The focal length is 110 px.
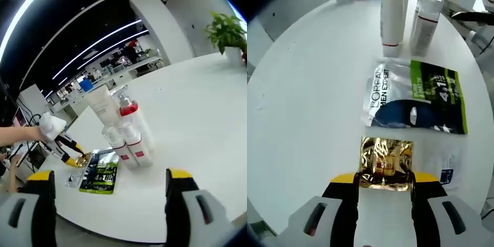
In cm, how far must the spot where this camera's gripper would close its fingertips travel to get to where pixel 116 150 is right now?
8.0

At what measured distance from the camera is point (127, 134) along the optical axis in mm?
186

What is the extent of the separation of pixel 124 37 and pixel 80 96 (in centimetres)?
375.9

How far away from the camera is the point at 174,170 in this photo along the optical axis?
9.8 centimetres

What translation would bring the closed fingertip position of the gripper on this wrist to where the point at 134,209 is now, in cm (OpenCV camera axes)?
(3.3, 10.3, 2.5)

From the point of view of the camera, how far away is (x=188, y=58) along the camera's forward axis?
197.1 cm

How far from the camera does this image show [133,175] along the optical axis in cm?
22.3

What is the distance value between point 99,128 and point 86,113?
0.438 m

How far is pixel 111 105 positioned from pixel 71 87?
206.53 inches

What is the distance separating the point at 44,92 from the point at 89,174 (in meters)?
5.788

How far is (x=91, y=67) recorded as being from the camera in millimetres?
4646

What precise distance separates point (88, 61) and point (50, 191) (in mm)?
5610

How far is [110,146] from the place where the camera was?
353mm

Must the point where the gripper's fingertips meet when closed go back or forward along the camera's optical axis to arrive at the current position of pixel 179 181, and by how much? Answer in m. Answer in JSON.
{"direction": "back", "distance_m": 0.049}

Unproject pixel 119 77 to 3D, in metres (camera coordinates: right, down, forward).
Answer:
(-0.067, -1.026, 2.290)

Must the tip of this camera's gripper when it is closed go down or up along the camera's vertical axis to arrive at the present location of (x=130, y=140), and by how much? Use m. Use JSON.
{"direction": "up", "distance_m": 0.026}

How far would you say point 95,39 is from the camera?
10.841ft

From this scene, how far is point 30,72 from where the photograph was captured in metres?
2.478

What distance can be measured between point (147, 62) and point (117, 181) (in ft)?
8.998

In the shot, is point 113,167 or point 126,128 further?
point 113,167

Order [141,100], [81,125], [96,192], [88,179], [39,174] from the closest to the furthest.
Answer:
1. [39,174]
2. [96,192]
3. [88,179]
4. [141,100]
5. [81,125]

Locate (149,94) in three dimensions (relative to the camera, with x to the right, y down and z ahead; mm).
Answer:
(139, -154, 556)

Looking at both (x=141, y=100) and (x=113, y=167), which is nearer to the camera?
(x=113, y=167)

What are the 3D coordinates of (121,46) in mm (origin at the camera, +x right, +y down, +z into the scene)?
(12, -3645, 4199)

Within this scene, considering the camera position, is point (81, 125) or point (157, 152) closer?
point (157, 152)

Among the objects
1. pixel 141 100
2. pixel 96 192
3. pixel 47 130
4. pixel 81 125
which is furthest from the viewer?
pixel 81 125

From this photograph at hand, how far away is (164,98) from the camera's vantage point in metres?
0.437
